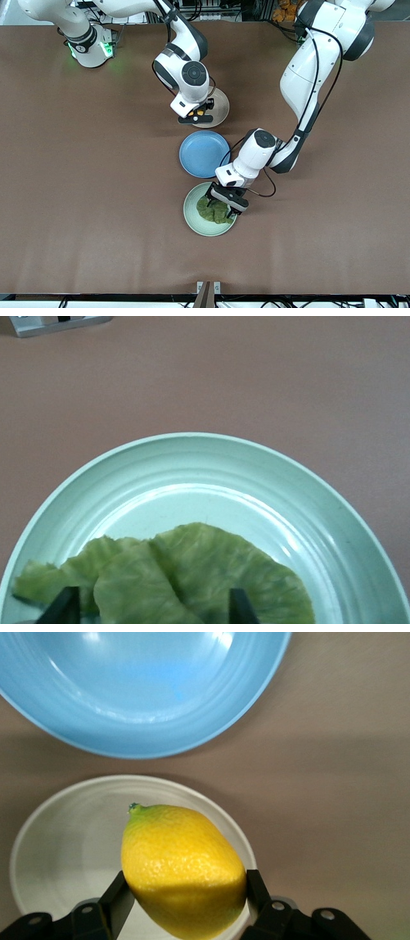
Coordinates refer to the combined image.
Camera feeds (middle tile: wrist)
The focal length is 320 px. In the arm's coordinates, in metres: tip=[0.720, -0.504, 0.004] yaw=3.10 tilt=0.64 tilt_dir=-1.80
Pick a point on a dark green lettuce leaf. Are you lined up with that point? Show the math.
Dark green lettuce leaf: pixel (180, 596)
Where the gripper would land if it went straight down: (154, 609)
Gap right in the image ≈ 0.013 m
Gap up in the image ≈ 0.005 m
Image right, in the arm's axes = (cos(yaw), sin(yaw)) = (cos(3.10), sin(3.10)) = (-0.999, 0.042)
Image up, in the arm's axes = (-sin(yaw), cos(yaw)) = (-0.042, -0.999)
Move = gap right · image right + gap up · image up = 0.013 · (-0.999, 0.042) + 0.005 · (-0.042, -0.999) = (-0.013, -0.004) m
New position = tip + move = (0.720, -0.504) + (-0.013, -0.004) = (0.707, -0.508) m
Length of the move = √((-0.013)² + (-0.004)²) = 0.014 m
Lined up (within 0.02 m)? 0.014 < 0.02, so yes
